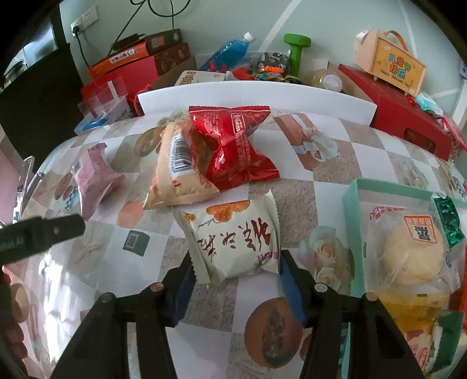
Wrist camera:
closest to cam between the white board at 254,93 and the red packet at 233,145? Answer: The red packet
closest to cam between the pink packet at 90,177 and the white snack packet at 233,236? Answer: The white snack packet
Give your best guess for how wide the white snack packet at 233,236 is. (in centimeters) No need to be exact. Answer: Around 6 cm
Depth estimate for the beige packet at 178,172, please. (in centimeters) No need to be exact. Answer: Around 13 cm
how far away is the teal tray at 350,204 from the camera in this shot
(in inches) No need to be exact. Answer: Around 5 in
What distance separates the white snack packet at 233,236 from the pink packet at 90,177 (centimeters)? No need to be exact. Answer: Around 16 cm
